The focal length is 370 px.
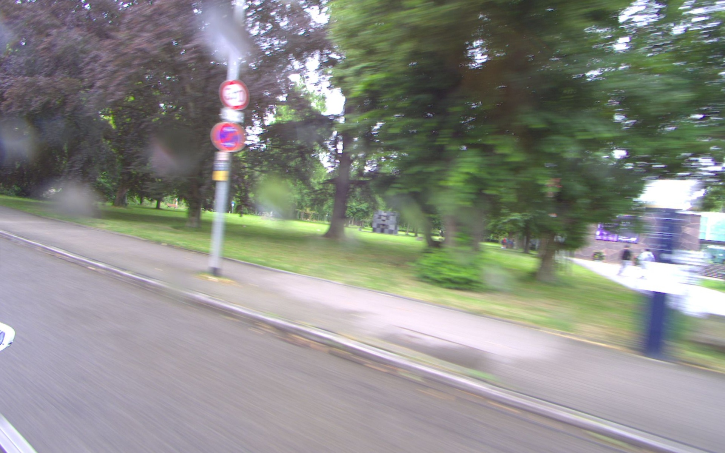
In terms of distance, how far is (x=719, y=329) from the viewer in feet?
18.7

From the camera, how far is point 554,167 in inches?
385

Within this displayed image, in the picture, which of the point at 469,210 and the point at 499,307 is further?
the point at 469,210

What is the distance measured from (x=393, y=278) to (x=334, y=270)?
162 centimetres

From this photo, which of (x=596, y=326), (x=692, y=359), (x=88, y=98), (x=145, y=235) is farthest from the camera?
(x=88, y=98)

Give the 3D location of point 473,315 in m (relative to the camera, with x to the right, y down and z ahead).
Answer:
(2.06, 1.43, 6.99)

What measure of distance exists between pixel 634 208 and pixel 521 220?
20057 millimetres

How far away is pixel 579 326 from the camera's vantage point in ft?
22.0

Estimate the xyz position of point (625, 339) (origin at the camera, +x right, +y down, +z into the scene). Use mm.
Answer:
(4242, 1619, 6057)

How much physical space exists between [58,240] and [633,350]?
14675 mm

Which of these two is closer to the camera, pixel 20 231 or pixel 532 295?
pixel 532 295

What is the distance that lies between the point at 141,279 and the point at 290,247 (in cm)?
855

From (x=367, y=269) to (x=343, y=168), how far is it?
13204 millimetres

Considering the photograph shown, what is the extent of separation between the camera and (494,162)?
8.59 metres

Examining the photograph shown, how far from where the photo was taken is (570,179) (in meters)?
10.5

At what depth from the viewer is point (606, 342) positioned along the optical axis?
5906 mm

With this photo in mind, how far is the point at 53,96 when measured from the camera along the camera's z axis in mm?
14995

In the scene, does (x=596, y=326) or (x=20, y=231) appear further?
(x=20, y=231)

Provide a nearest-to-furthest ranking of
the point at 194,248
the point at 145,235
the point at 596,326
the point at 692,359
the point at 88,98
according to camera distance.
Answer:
the point at 692,359 → the point at 596,326 → the point at 194,248 → the point at 145,235 → the point at 88,98

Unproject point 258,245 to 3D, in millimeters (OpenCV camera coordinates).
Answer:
(-4211, 326, 14912)

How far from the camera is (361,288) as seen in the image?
8283mm

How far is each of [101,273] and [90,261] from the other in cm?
93

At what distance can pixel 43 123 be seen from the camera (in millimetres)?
22733
